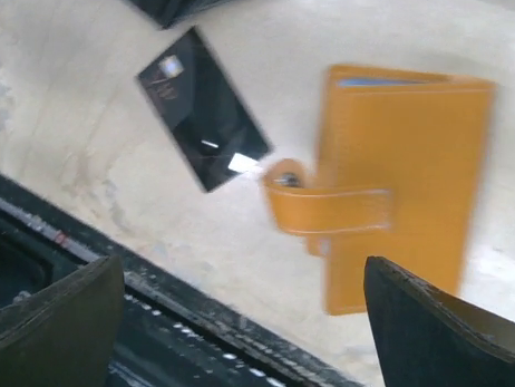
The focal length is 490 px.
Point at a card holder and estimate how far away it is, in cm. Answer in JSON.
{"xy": [382, 204], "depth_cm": 21.1}
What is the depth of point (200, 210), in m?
0.301
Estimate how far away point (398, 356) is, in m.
0.113
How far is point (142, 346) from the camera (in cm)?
34.5
